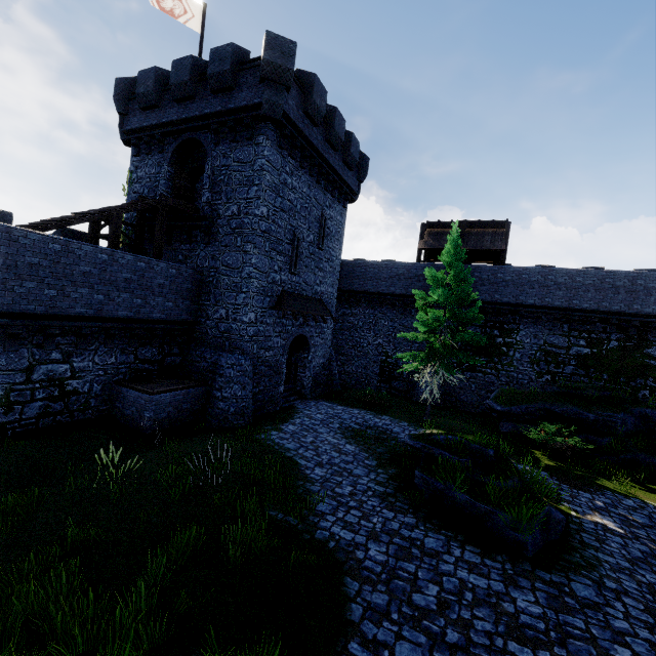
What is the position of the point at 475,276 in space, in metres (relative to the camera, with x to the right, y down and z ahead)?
(10.57, -3.72, 23.58)

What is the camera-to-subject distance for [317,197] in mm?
19484

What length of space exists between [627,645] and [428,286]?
21.6 metres

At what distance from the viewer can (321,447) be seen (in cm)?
1282

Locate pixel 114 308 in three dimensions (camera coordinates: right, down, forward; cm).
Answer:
(-826, -77, 1268)

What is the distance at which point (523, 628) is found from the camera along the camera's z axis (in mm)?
5395

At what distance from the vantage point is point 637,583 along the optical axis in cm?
690

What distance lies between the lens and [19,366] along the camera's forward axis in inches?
421

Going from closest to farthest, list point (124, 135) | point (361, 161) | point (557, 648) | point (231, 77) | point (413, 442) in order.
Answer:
point (557, 648), point (413, 442), point (231, 77), point (124, 135), point (361, 161)

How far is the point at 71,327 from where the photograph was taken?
39.0 feet

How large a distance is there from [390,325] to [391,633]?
22314 millimetres

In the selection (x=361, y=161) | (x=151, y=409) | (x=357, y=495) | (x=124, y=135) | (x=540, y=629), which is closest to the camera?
(x=540, y=629)

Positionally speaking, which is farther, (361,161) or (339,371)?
(339,371)

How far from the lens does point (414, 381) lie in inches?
1012

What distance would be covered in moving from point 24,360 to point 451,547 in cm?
1375

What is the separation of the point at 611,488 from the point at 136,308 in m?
19.8

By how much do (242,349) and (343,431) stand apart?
6138mm

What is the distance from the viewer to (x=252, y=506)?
7918mm

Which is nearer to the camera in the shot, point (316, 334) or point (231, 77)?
point (231, 77)

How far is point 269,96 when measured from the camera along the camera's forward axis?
14.3 m

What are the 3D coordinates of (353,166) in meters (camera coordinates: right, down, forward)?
(1.65, -10.63, 21.59)

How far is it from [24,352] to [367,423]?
14.0 metres

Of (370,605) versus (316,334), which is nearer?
(370,605)
